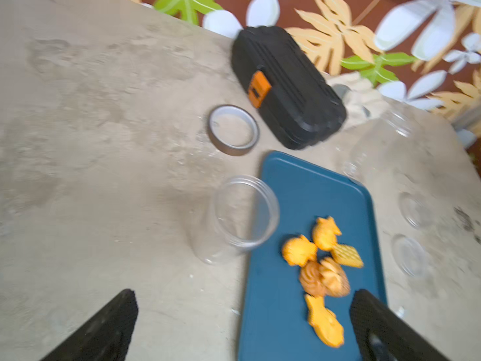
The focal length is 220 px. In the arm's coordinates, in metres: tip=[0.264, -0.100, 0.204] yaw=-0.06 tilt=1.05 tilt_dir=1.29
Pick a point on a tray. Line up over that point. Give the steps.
Tray: at (282, 349)
Going straight down, the gripper lands at: (186, 313)
Gap right in the picture ≈ 0.117 m
Gap up in the picture ≈ -0.035 m
Picture right, in the arm's axes = (cos(yaw), sin(yaw)) = (cos(-0.06), sin(-0.06)) = (0.998, -0.060)
Picture up, in the arm's axes = (-sin(yaw), cos(yaw)) = (0.060, 0.998)
Move = gap right × picture right + gap up × picture up = 0.117 × (0.998, -0.060) + (-0.035) × (0.060, 0.998) = (0.115, -0.042) m
Target = tip + move = (0.264, -0.100) + (0.115, -0.042) = (0.379, -0.142) m
Length of the move = √(0.115² + (-0.042)²) = 0.122 m
Lined up to begin with (within 0.02 m)? 0.122 ≥ 0.02, so no
